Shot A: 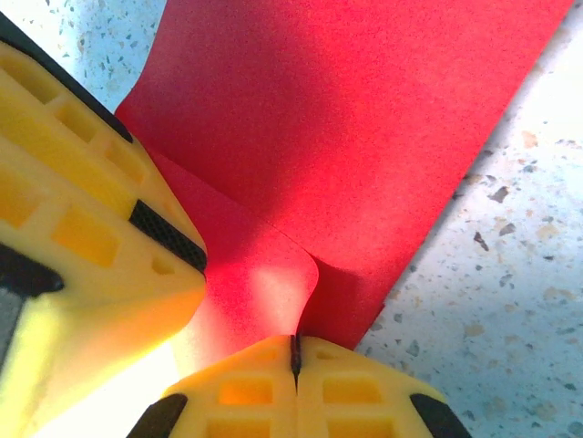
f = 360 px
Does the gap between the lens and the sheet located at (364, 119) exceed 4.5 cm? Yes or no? Yes.
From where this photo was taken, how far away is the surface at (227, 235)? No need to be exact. 10 cm.
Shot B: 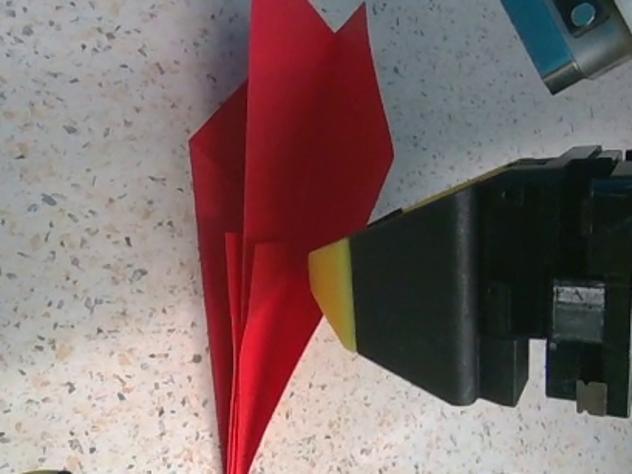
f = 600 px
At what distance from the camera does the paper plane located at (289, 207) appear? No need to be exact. 24 cm.
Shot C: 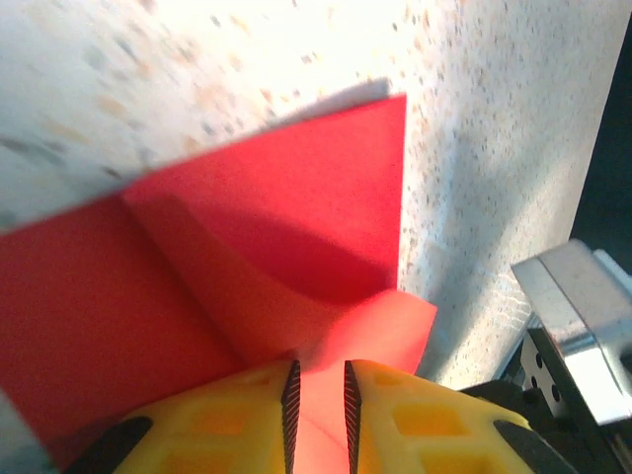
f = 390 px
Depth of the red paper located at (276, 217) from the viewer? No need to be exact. 8 cm.
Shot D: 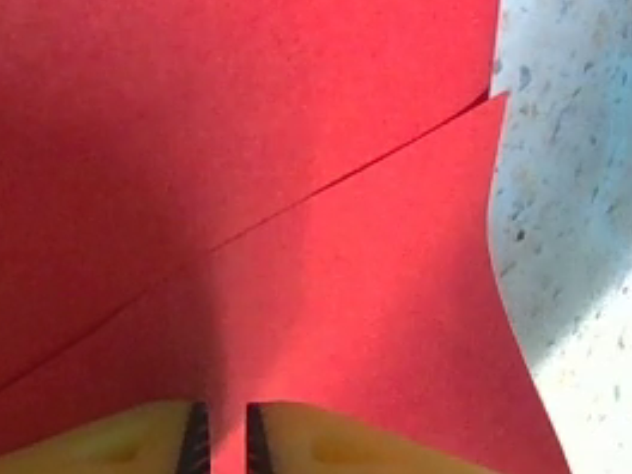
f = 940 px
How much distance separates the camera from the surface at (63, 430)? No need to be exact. 8 cm.
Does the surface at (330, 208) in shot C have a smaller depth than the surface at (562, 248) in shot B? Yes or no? Yes.
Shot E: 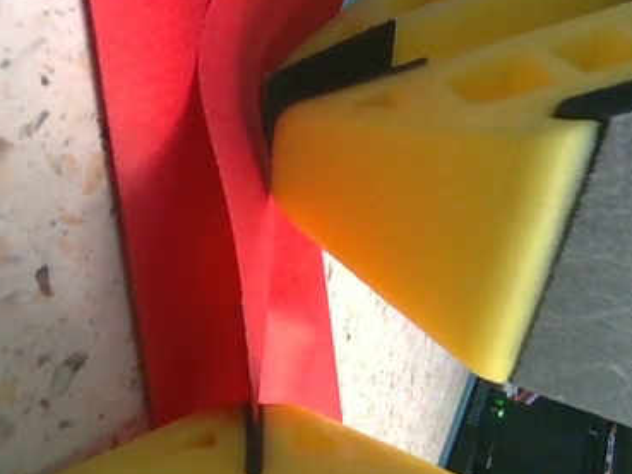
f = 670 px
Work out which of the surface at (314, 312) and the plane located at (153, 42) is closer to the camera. The plane located at (153, 42).
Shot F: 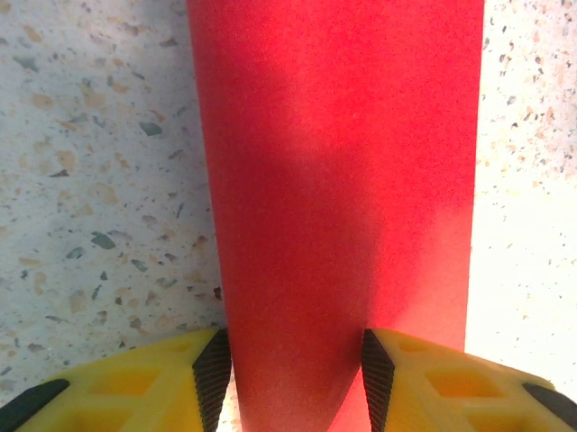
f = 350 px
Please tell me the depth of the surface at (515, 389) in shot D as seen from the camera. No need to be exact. 14 cm.
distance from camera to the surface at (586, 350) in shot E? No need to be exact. 8 cm.
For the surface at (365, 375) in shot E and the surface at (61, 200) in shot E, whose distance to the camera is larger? The surface at (365, 375) in shot E.
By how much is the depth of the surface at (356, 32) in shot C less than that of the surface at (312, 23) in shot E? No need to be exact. 2 cm.
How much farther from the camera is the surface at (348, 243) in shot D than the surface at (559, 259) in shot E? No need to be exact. 3 cm.
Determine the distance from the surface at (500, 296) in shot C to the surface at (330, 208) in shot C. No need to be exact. 23 cm.
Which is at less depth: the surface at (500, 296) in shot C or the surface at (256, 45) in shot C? The surface at (256, 45) in shot C.
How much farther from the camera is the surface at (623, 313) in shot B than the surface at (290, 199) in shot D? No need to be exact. 5 cm.
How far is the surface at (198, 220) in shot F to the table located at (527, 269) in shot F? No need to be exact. 12 cm.
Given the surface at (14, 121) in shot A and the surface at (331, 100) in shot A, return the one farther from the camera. The surface at (331, 100) in shot A.
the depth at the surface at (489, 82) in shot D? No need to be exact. 11 cm.
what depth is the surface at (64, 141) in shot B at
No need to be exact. 20 cm.
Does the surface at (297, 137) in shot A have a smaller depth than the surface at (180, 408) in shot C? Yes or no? No.
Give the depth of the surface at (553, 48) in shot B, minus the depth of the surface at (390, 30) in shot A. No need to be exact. 9 cm.
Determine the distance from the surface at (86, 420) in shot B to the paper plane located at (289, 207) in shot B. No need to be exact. 11 cm.
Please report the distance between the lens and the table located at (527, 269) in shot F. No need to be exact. 13 cm.
